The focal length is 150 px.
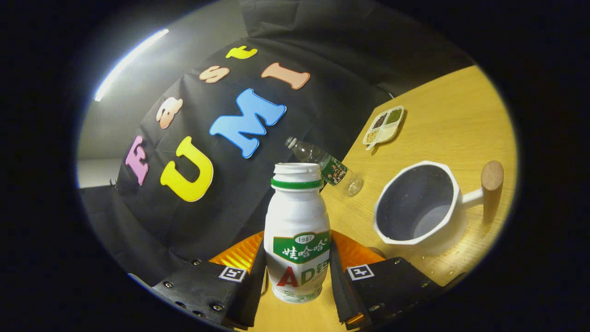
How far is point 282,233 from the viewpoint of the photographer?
0.095 meters

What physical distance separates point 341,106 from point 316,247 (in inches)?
33.43

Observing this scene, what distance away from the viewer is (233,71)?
0.682 m

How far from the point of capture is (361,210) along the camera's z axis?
0.322 meters

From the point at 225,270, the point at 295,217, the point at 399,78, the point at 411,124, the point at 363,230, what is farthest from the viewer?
the point at 399,78

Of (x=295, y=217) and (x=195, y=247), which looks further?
(x=195, y=247)

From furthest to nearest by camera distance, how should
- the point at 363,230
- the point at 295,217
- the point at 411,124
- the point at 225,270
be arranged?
1. the point at 411,124
2. the point at 363,230
3. the point at 295,217
4. the point at 225,270

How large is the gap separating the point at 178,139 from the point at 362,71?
118.1cm

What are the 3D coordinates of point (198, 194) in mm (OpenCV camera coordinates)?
(-528, 135, 656)

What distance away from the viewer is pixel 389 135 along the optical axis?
0.395 m

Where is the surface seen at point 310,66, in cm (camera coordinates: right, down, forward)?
(6.5, -74.2, 70.4)

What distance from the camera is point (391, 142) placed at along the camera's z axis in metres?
0.397

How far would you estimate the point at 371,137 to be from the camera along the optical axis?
0.523m

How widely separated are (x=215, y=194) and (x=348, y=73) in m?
1.101

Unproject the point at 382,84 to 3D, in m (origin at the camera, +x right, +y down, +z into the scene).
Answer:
(0.505, -0.609, 0.664)

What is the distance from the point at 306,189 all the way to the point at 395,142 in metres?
0.403

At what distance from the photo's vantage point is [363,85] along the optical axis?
0.725m

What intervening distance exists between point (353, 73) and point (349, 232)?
96.2 centimetres

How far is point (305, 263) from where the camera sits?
0.093m

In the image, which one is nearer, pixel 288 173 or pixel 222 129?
pixel 288 173

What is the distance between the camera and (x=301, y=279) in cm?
9.3

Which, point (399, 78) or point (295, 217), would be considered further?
point (399, 78)

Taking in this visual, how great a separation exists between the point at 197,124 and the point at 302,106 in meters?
0.604
